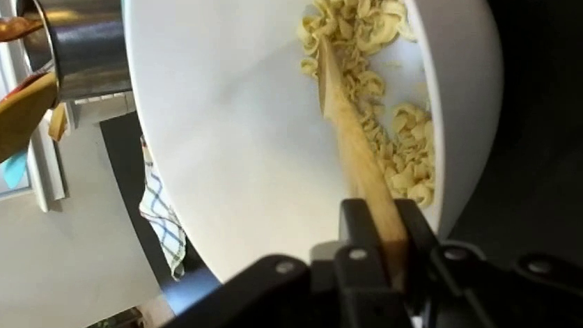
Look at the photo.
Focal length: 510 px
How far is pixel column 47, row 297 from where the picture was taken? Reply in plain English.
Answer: The estimated depth of pixel column 47, row 297 from the camera is 109.9 cm.
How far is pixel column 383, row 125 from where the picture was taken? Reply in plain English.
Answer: The estimated depth of pixel column 383, row 125 from the camera is 41.5 cm.
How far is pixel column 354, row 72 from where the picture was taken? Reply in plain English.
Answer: The estimated depth of pixel column 354, row 72 from the camera is 41.2 cm.
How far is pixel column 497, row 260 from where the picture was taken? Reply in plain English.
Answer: The estimated depth of pixel column 497, row 260 from the camera is 37.1 cm.
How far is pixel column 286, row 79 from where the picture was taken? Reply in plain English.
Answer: The estimated depth of pixel column 286, row 79 from the camera is 44.3 cm.
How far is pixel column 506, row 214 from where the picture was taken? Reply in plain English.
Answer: The estimated depth of pixel column 506, row 214 from the camera is 35.6 cm.
